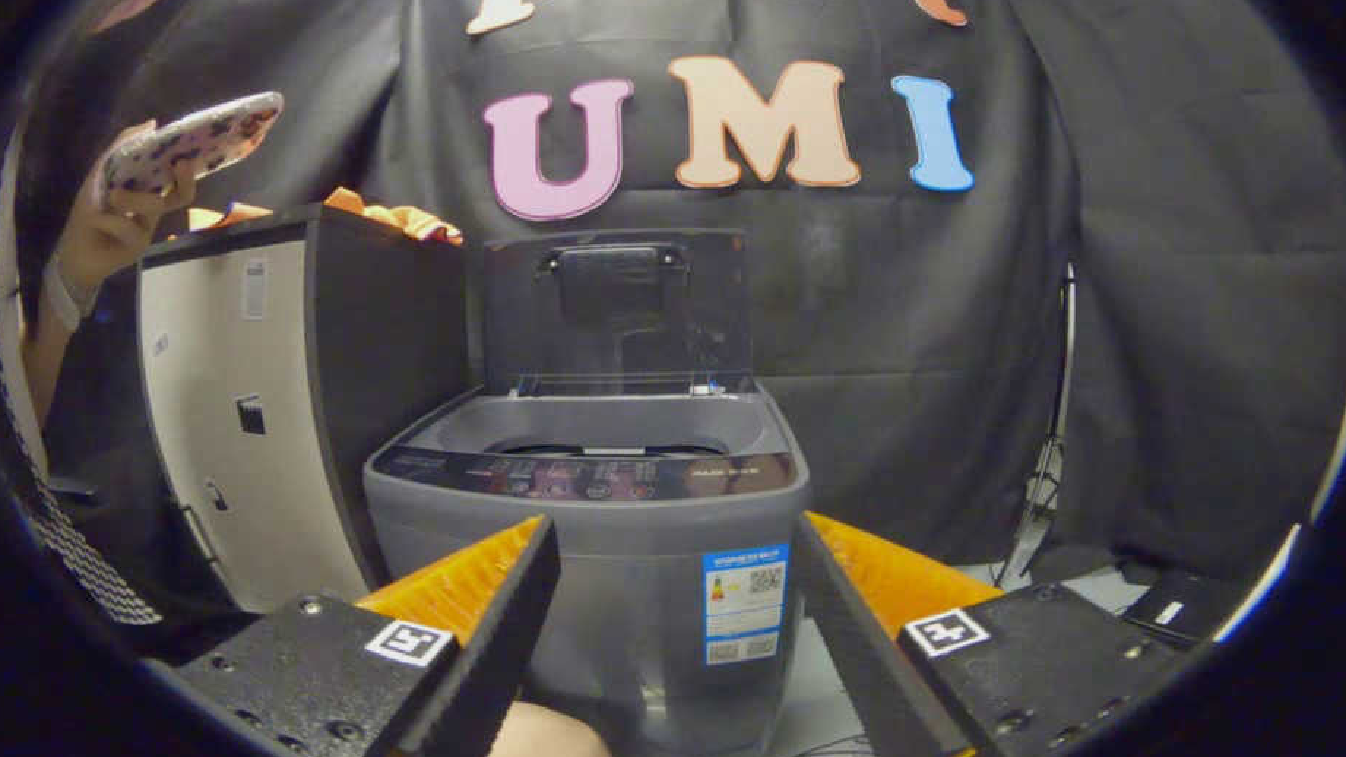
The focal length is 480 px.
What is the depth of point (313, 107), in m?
0.65
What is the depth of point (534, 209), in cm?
81.7
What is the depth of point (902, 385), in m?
0.84
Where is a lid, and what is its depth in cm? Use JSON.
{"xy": [616, 307], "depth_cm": 58.4}
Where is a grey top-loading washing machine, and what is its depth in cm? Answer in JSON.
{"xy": [621, 436], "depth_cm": 56.5}
